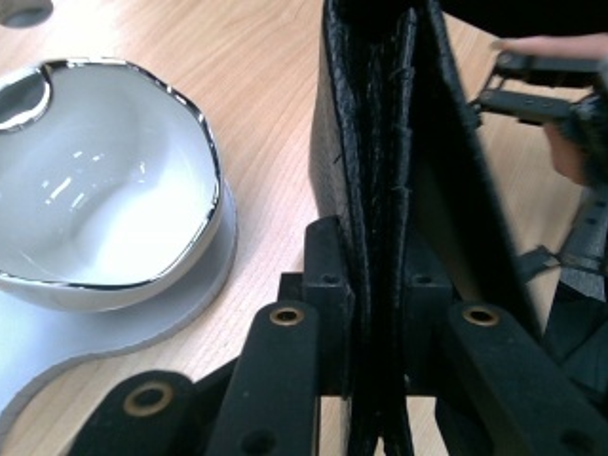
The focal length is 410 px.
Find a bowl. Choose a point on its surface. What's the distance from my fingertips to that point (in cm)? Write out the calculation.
Where the fingertips would meet: pixel (352, 255), depth ≈ 11.4 cm
Bowl: pixel (78, 185), depth ≈ 26.7 cm
Forward = object depth - fingertip depth = 26.7 - 11.4 = 15.3 cm
Right of the fingertips ≈ -16.5 cm
Down from the fingertips ≈ -3.6 cm
Distance = √(forward² + right² + down²) = √(15.3² + (-16.5)² + (-3.6)²) = 22.8 cm
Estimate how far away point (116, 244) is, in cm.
26.8
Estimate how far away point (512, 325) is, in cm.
6.7
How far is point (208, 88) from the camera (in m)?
0.356
